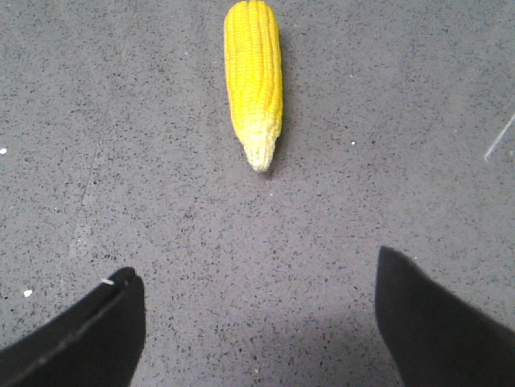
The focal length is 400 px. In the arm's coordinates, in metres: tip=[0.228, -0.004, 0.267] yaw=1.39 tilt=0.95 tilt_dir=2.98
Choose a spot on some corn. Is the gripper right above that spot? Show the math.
Corn: at (253, 50)
Going straight down, the gripper lands at: (272, 377)
Gap right in the image ~ -0.007 m
Gap up in the image ~ 0.243 m
Image right, in the arm's axes = (cos(yaw), sin(yaw)) = (cos(1.39), sin(1.39)) = (0.180, 0.984)
Image up, in the arm's axes = (-sin(yaw), cos(yaw)) = (-0.984, 0.180)
Move = gap right * image right + gap up * image up = -0.007 * (0.180, 0.984) + 0.243 * (-0.984, 0.180) = (-0.240, 0.037) m
New position = tip + move = (0.228, -0.004) + (-0.240, 0.037) = (-0.012, 0.033) m
Length of the move = sqrt((-0.240)**2 + 0.037**2) = 0.243 m
Lined up (within 0.02 m)? 0.243 >= 0.02, so no
